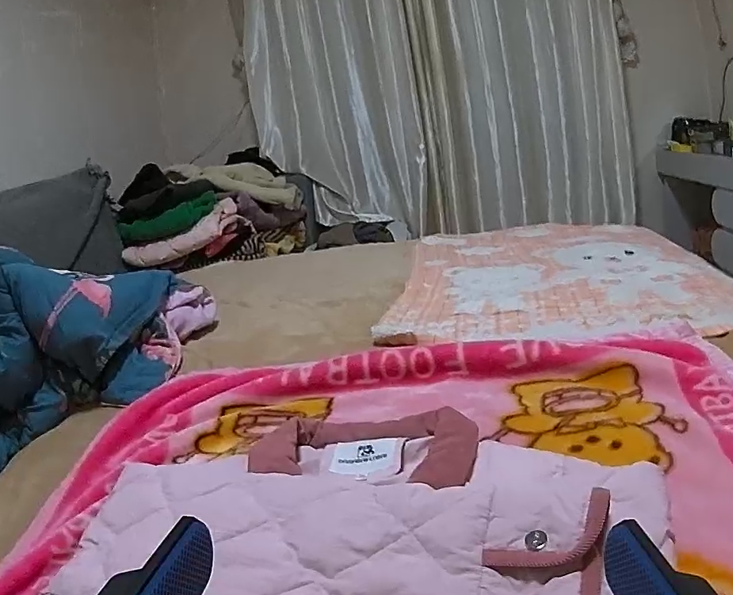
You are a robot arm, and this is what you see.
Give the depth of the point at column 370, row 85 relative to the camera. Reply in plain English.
From where the picture was taken, the point at column 370, row 85 is about 258.0 cm away.
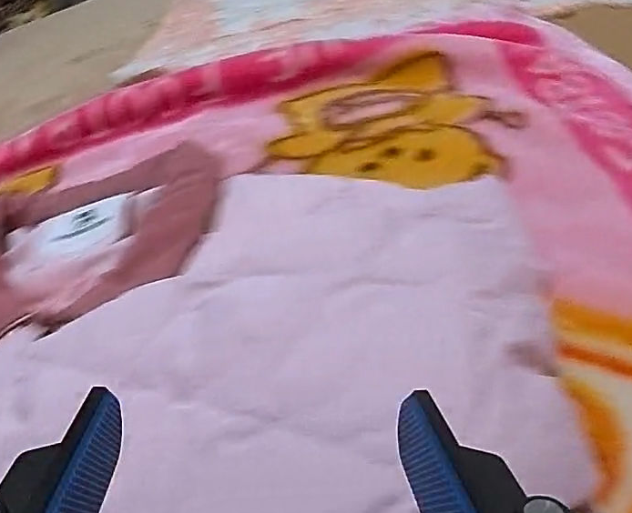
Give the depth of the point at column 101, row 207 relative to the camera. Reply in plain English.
From where the picture was taken, the point at column 101, row 207 is about 41.2 cm away.
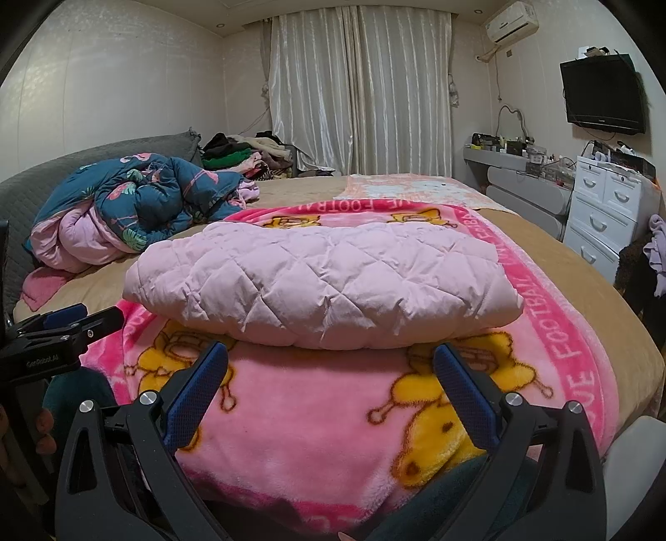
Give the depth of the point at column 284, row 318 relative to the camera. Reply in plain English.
From where the picture was taken, the point at column 284, row 318 is about 28.3 cm away.
